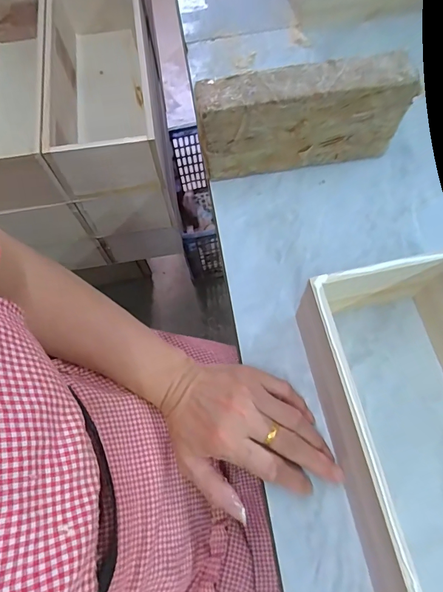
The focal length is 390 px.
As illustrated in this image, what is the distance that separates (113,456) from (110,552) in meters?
0.068

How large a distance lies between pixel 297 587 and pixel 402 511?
0.103 metres

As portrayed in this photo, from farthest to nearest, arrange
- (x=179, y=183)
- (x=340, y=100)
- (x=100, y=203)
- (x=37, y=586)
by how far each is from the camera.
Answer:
1. (x=179, y=183)
2. (x=100, y=203)
3. (x=340, y=100)
4. (x=37, y=586)

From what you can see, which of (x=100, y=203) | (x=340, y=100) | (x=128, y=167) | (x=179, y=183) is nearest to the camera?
(x=340, y=100)

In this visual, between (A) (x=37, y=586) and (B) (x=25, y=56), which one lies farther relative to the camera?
(B) (x=25, y=56)

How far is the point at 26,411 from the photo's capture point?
0.586 ft

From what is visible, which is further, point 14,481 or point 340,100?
point 340,100

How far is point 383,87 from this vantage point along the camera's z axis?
1.165 feet

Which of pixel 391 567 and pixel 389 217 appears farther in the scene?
pixel 389 217

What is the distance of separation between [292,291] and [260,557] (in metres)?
0.270

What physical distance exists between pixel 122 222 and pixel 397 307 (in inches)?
15.47

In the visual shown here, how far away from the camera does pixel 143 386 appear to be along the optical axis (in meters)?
0.346

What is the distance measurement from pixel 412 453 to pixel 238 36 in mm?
563

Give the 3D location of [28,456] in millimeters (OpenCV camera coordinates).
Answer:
(-86, 71, 171)

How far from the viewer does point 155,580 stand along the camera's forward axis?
0.308 metres

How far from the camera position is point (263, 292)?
1.263ft

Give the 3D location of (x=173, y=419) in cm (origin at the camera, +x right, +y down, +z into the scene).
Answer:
(-4.2, 10.7, 33.6)

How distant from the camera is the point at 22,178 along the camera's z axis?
1.515 ft

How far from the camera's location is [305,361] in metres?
0.360

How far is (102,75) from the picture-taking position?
2.007 ft

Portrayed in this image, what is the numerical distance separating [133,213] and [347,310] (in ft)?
1.111

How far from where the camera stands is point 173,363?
356mm

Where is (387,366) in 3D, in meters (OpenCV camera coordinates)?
(0.153, 0.065, 0.357)
